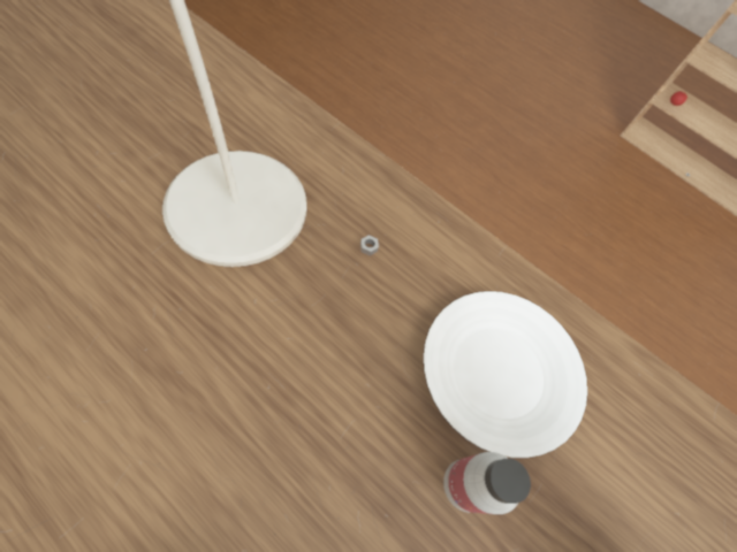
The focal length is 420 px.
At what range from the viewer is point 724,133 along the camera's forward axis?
179.1 cm

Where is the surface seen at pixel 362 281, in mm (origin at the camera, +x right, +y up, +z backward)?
(-7, -6, -480)

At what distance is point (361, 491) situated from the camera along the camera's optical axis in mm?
380

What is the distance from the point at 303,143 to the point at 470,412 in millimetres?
394

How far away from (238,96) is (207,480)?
1.598 feet

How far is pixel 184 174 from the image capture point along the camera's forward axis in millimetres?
497

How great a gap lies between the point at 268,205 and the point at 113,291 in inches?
7.31

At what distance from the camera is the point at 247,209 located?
1.590ft

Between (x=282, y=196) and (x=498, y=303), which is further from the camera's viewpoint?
(x=282, y=196)

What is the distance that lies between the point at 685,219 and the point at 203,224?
204.9 cm

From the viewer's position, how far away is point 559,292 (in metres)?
0.506

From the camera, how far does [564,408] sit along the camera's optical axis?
42.4 cm

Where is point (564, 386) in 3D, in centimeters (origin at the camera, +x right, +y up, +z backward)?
(20.2, -11.5, -43.7)

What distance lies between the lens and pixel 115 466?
366 millimetres

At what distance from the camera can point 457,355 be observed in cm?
44.8

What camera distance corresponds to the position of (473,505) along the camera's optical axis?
335 mm

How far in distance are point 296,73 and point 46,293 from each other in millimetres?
1784

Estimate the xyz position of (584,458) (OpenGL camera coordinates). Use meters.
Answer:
(0.213, -0.180, -0.418)

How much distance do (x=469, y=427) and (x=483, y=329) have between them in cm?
11.0
